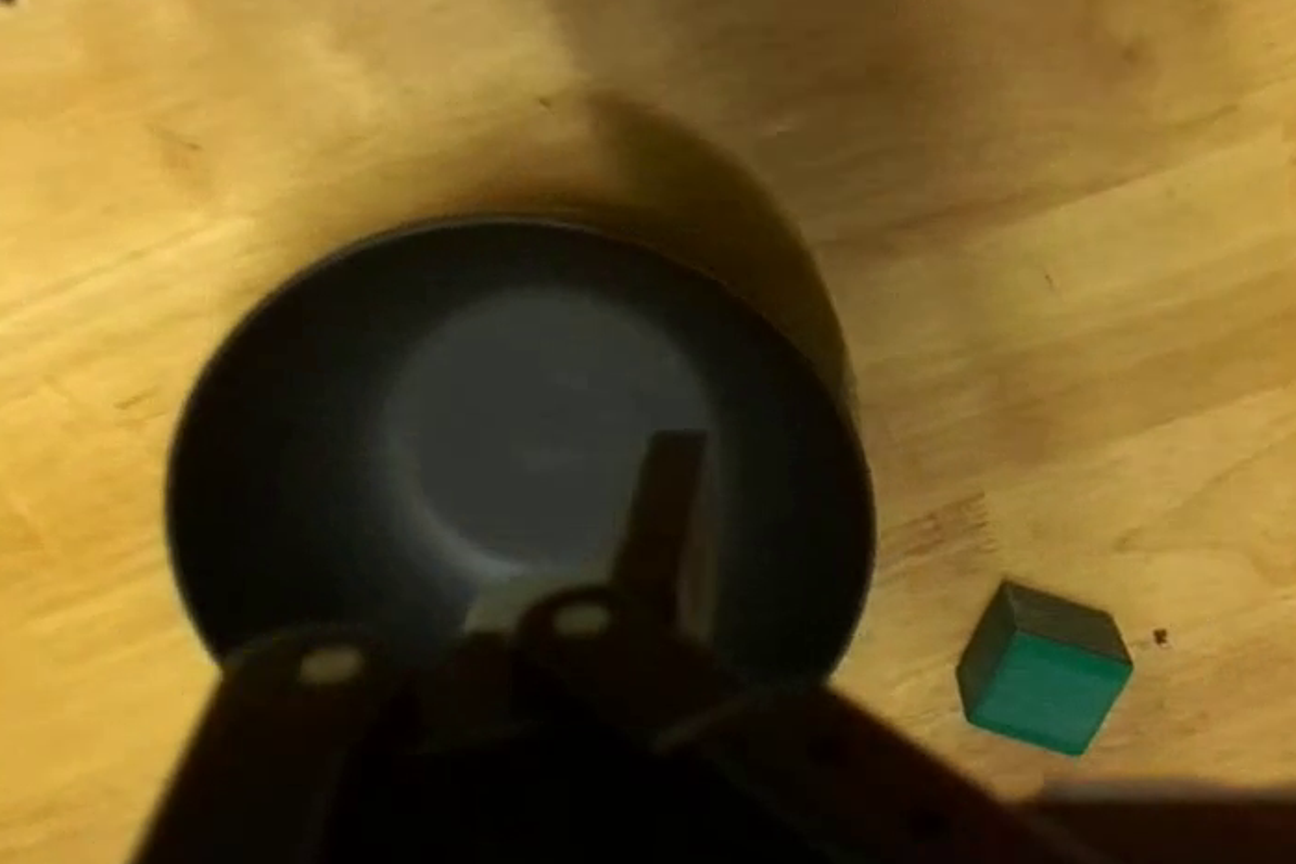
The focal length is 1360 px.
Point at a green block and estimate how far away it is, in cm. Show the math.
Pixel: (1046, 666)
Opposite edges: (969, 645), (1116, 694)
Size in the image = sqrt((1116 - 969)^2 + (694 - 645)^2) = 155 px
True size ≈ 4.6 cm
Distance = focal length * true size / size in the image = 1360 * 4.6 / 155 = 40.4 cm
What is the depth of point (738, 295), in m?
0.33
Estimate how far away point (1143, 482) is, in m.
0.40
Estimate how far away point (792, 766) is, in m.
0.09
